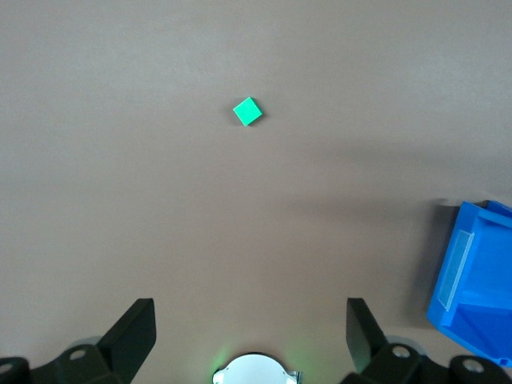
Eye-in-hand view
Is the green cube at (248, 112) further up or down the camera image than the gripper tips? In the camera image, the green cube at (248, 112) appears further up.
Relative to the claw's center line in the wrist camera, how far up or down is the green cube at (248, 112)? A correction of 16.9 cm up.
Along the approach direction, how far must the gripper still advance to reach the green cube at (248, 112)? 40.3 cm.
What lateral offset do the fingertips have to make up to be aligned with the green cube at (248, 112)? Looks like 3.1 cm to the left.
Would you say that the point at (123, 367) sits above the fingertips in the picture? No.
